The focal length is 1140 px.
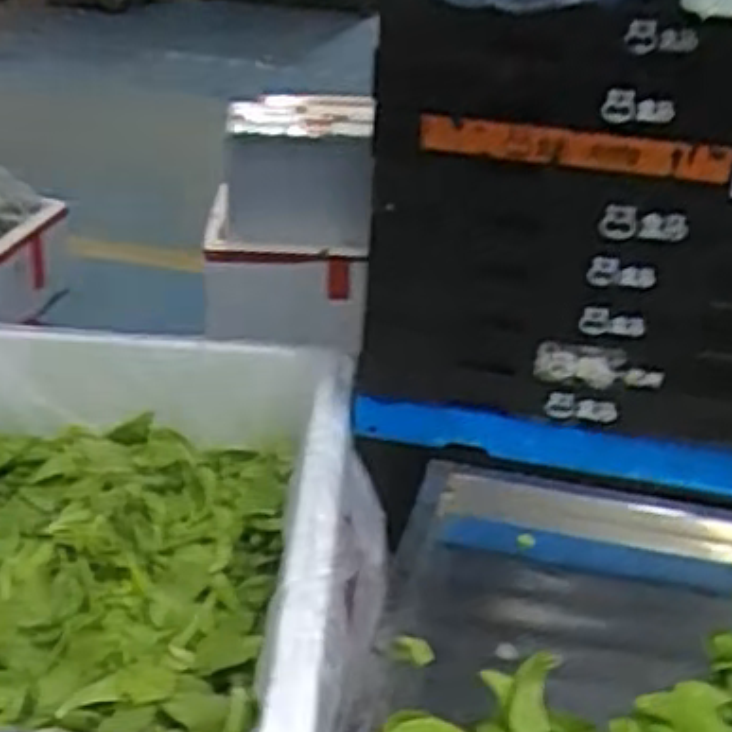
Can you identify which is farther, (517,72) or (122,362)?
(122,362)

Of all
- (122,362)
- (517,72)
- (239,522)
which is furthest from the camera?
(122,362)

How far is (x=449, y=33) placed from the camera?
0.803 m

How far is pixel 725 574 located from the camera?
0.909 meters

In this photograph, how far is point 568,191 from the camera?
2.741 ft

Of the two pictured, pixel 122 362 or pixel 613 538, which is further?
pixel 122 362

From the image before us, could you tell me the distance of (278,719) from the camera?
2.096 feet

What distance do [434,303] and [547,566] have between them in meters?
0.238

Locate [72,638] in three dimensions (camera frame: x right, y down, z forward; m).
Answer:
(-0.224, 0.208, 0.854)

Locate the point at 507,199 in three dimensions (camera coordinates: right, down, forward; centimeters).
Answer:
(10.3, -11.9, 84.6)

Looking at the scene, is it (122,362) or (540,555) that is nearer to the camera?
(540,555)

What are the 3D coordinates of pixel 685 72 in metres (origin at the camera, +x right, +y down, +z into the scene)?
(0.212, -0.192, 0.782)

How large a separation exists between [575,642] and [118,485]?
0.422 meters

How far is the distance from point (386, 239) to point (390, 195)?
0.033 m

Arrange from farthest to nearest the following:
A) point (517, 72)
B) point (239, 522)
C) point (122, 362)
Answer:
1. point (122, 362)
2. point (239, 522)
3. point (517, 72)

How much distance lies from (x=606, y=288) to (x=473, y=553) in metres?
0.246

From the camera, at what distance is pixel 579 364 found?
2.910 ft

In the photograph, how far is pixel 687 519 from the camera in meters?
0.899

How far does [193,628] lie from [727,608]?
1.419 feet

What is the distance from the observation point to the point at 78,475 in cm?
101.6

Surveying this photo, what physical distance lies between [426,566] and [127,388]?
0.386 meters

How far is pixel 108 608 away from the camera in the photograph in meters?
0.893

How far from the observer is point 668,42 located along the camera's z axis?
2.609ft
